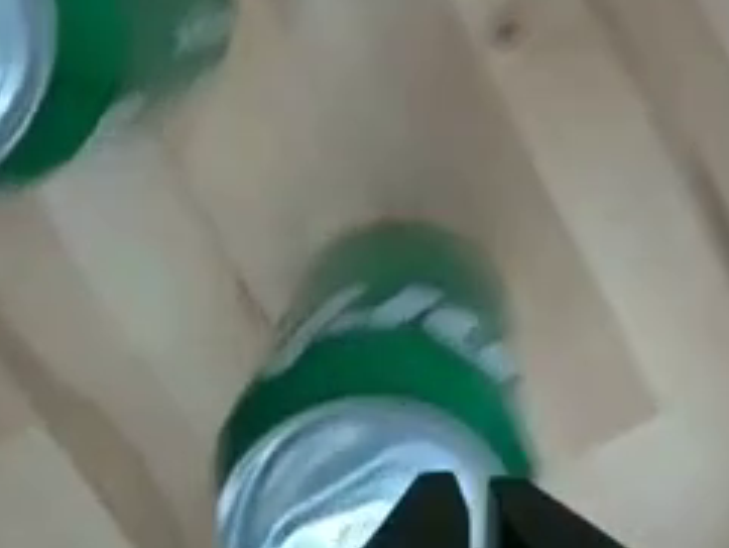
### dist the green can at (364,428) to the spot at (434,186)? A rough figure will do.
Approximately 12 cm.

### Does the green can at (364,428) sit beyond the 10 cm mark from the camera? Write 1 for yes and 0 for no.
1

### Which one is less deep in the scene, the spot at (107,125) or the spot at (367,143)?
The spot at (107,125).

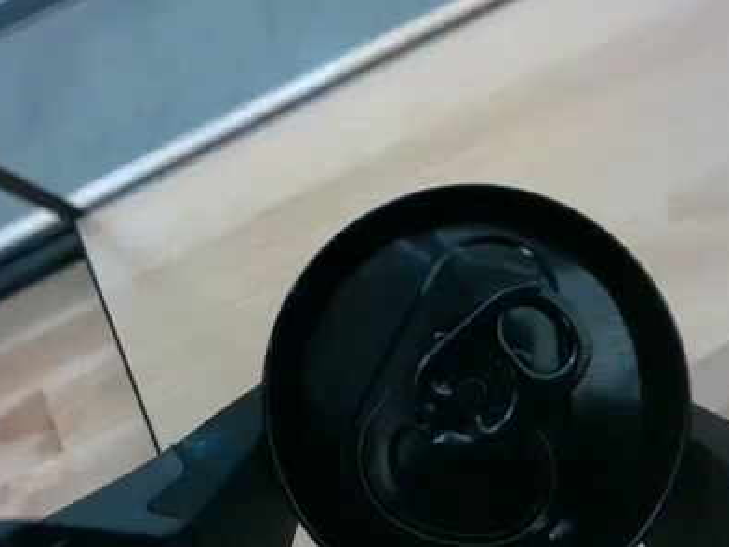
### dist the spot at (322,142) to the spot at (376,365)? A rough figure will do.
Approximately 22 cm.

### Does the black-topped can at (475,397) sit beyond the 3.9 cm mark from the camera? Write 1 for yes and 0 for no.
1

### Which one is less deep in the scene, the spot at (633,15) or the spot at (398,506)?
The spot at (398,506).

